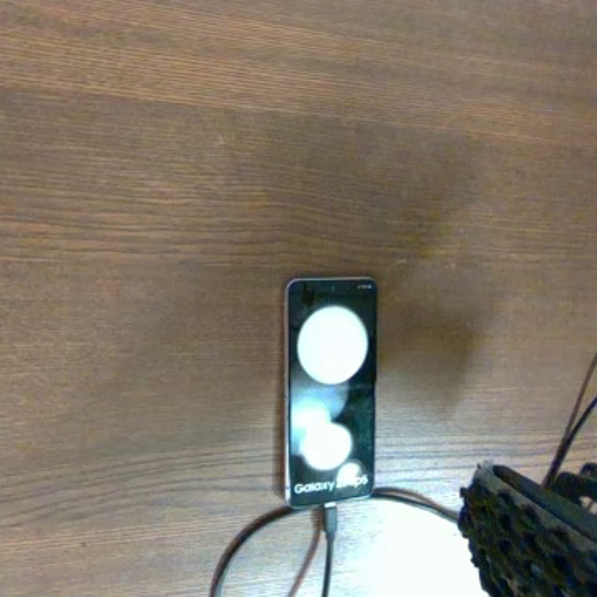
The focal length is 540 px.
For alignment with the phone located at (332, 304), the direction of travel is right.
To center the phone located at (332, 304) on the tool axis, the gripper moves 0.074 m to the right and 0.099 m down.
